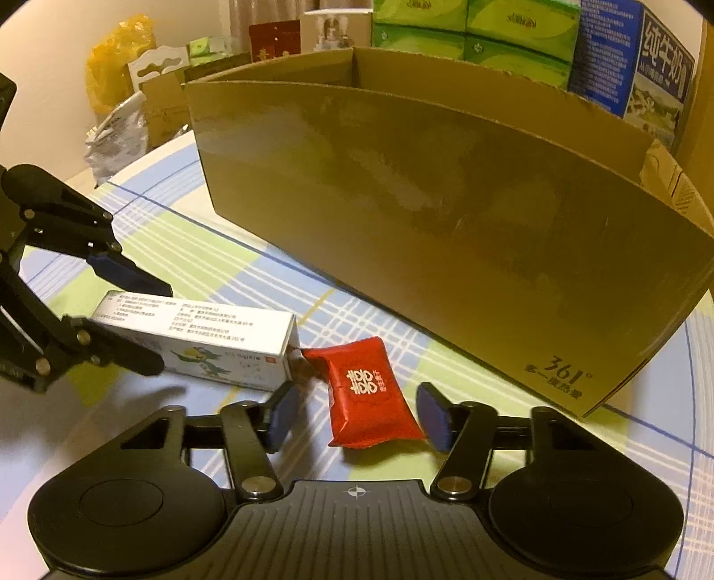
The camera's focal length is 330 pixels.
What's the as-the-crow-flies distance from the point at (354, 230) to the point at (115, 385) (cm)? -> I get 17.8 centimetres.
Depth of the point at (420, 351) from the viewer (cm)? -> Around 19.6 centimetres.
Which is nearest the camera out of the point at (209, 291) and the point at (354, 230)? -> The point at (354, 230), I think.
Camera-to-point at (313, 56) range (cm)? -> The point at (313, 56) sits about 26.8 centimetres away.
